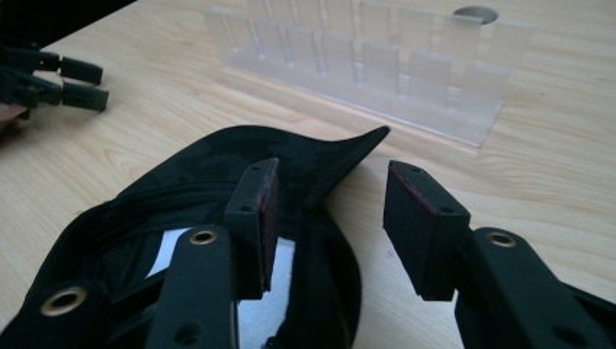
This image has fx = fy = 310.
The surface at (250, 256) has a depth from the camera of 7 cm.
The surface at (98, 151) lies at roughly 30 cm from the camera.
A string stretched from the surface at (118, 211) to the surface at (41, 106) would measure 26 cm.
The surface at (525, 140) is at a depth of 24 cm.
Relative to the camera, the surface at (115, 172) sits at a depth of 28 cm.
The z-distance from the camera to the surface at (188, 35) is 45 cm.
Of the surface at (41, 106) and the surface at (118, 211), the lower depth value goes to the surface at (118, 211).
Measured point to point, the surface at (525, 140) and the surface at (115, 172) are 35 cm apart.
